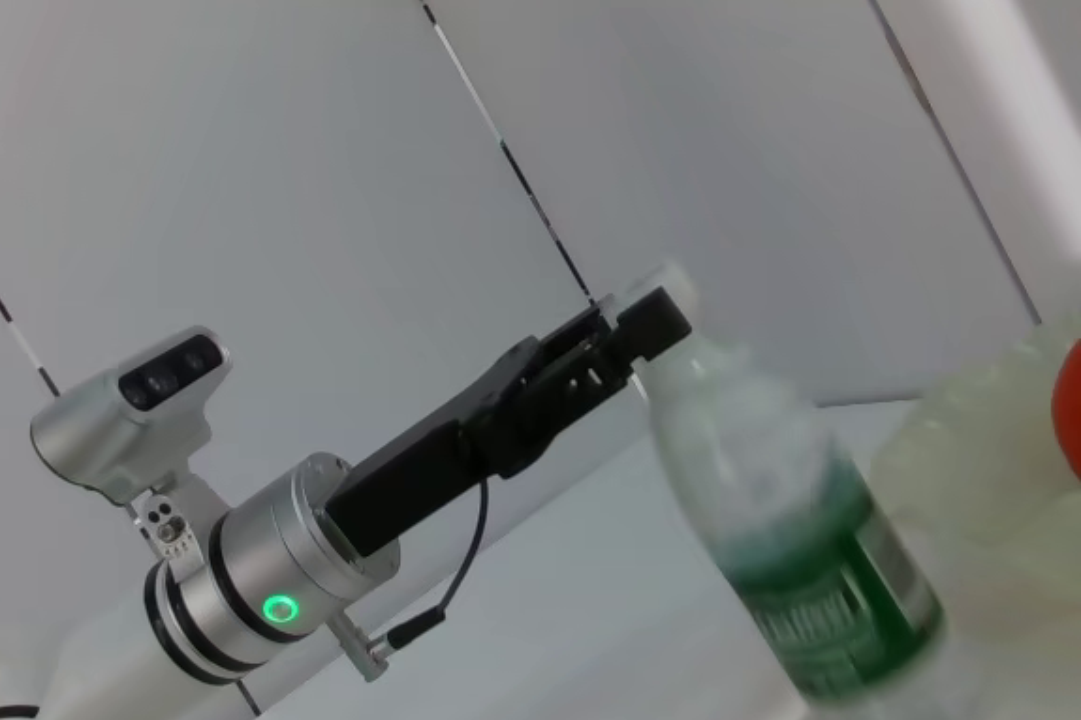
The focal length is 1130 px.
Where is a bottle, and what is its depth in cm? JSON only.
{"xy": [786, 517], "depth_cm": 37.9}
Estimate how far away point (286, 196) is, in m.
0.890
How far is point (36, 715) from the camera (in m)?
0.417
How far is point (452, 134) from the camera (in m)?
0.943
